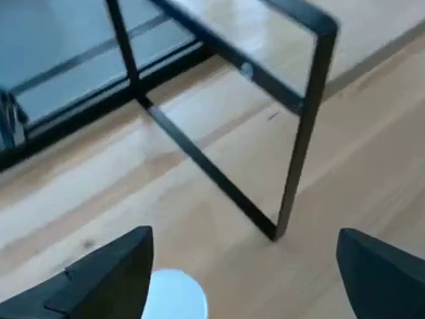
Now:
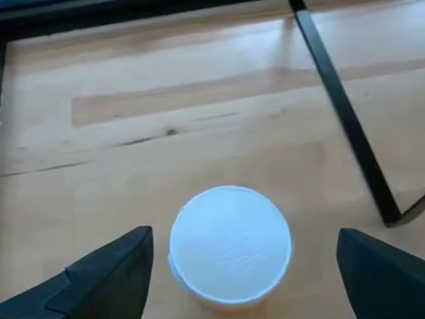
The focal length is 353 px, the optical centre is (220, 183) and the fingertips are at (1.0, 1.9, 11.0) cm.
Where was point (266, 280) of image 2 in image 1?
out of view
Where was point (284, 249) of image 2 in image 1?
[201, 302]
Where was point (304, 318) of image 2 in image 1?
out of view
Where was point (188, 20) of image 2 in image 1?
[65, 147]
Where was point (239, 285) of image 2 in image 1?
out of view
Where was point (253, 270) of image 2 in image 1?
out of view
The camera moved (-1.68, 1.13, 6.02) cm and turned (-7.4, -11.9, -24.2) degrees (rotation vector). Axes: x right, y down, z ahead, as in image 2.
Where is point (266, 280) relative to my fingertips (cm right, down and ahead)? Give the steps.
Same point in image 1: out of view, so can't triangulate
Depth by eye ≈ 13.5 cm
Right of the camera = (x - centre x) · depth / focal length = (266 - 220) · 13.5 / 353 = 1.8 cm
Down from the camera = (y - centre y) · depth / focal length = (280 - 183) · 13.5 / 353 = 3.7 cm
From the fingertips = (right, down, depth) - fingertips = (1.8, 3.7, 13.5) - (1.0, 1.9, 11.0) = (0.8, 1.8, 2.5) cm
Between the fingers? no
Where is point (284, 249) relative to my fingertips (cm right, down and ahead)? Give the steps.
Same point in image 1: (201, 302)
Lens distortion: small
With the camera's turn undone = (201, 302) rotated by (7.4, 11.9, 24.2) degrees = (236, 252)
Shift in x = 236 - 284 = -48 px
Pixels from centre = 236 - 220 = 16 px
Depth = (focal length · move right - pixels from centre · move ahead) / shift = (353 · (-1.68) - 16 · 6.02) / (-48) = (-593.04 - 96.32) / (-48) = -689.36 / (-48) = 14.4 cm
Right of the camera = (x - centre x) · depth / focal length = (284 - 220) · 14.4 / 353 = 2.6 cm
Down from the camera = (y - centre y) · depth / focal length = (249 - 183) · 14.4 / 353 = 2.7 cm
From the fingertips = (right, down, depth) - fingertips = (2.6, 2.7, 14.4) - (1.0, 1.9, 11.0) = (1.6, 0.8, 3.4) cm
Between the fingers? no
